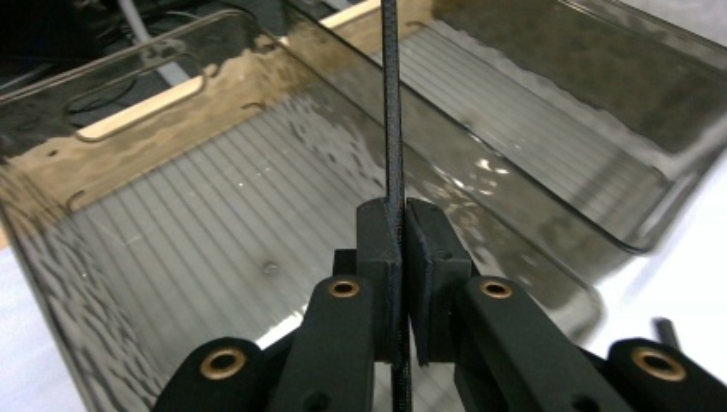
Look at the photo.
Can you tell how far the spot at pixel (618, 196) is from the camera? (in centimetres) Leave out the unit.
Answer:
25.6
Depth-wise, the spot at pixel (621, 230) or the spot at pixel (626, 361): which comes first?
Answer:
spot at pixel (626, 361)
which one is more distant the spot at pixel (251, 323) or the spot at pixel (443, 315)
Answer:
spot at pixel (251, 323)
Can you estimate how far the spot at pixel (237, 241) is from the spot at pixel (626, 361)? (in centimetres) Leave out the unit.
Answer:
20.8
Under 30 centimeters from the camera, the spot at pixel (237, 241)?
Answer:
Yes
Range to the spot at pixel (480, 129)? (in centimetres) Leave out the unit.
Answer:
28.6
